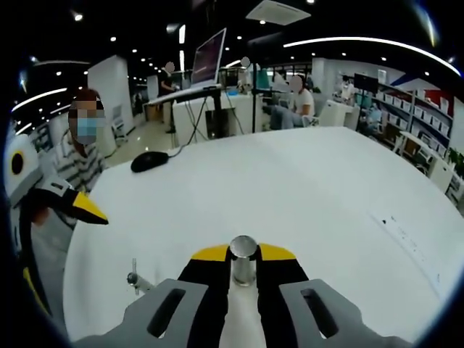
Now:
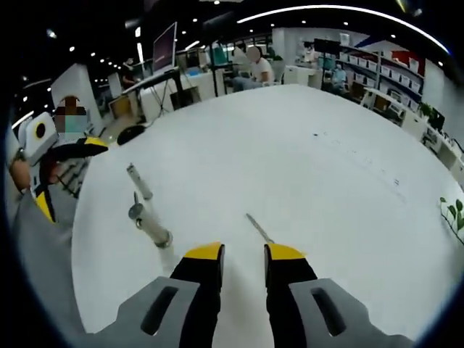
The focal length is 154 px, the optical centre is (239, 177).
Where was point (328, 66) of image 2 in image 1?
[365, 104]
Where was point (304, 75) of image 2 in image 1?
[342, 112]
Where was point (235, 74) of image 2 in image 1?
[274, 101]
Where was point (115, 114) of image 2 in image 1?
[147, 116]
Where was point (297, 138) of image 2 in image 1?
[367, 228]
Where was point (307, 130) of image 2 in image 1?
[375, 212]
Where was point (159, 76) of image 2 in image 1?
[196, 91]
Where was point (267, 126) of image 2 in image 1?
[333, 201]
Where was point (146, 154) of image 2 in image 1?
[164, 208]
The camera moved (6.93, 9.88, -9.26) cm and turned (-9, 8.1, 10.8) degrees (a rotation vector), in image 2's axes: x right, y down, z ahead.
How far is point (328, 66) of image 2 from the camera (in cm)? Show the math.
In image 1: (365, 104)
Lens distortion: too large to triangulate
Depth: about 252.9 cm
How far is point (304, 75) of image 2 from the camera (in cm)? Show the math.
In image 1: (342, 112)
Lens distortion: too large to triangulate
Depth: about 256.2 cm
